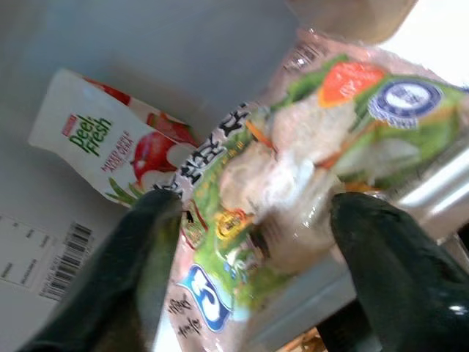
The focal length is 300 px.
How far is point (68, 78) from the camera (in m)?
0.22
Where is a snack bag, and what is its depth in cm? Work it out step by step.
Position in the image: (121, 143)
Endpoints: (90, 183), (132, 97)
Size in the image = sqrt((132 - 90)^2 + (183 - 97)^2) = 96 px
Physical size: about 7.7 cm
Depth = focal length * physical size / size in the image = 300 * 7.7 / 96 = 24.1 cm
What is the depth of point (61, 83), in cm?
21.4
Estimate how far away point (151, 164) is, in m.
0.23
